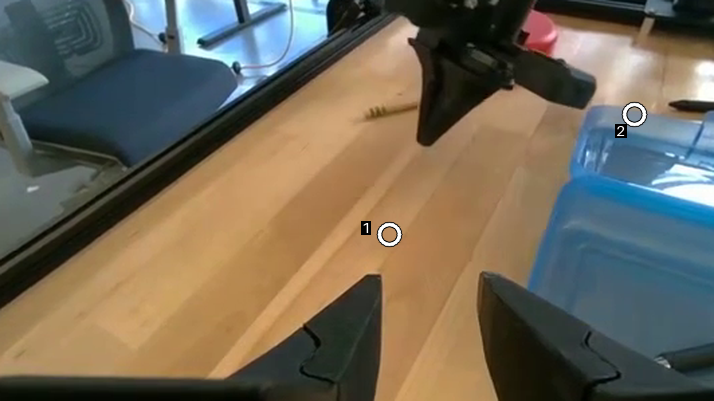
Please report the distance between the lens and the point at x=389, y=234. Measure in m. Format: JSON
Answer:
{"value_m": 0.303}
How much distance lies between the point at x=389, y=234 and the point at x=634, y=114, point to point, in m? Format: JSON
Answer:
{"value_m": 0.250}
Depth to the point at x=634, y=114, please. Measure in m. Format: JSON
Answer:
{"value_m": 0.370}
